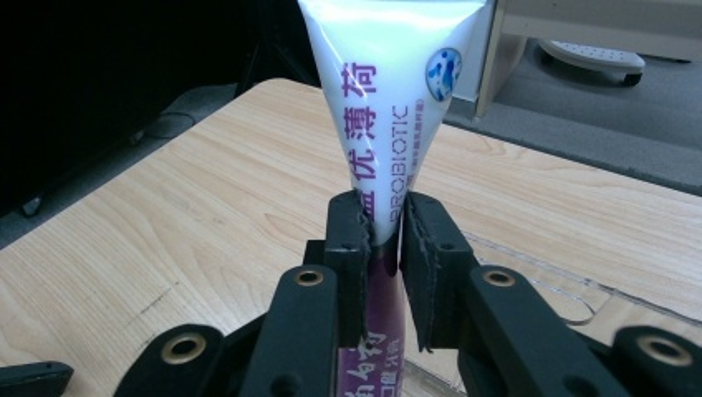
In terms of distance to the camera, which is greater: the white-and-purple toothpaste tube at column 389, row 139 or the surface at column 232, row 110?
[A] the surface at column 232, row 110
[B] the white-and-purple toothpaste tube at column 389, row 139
A
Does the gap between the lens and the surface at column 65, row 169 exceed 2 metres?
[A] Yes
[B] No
B
